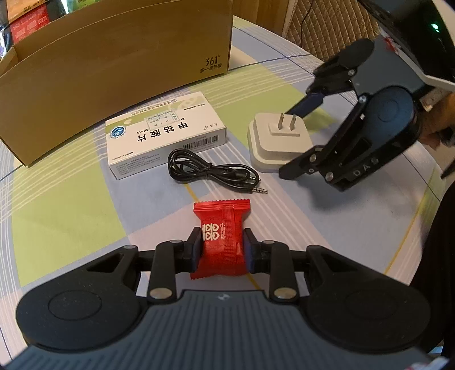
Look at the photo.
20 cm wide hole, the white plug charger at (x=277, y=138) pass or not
yes
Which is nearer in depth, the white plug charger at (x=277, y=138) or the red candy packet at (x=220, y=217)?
It's the red candy packet.
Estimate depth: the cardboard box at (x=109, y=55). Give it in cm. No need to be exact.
Roughly 17 cm from the viewpoint.
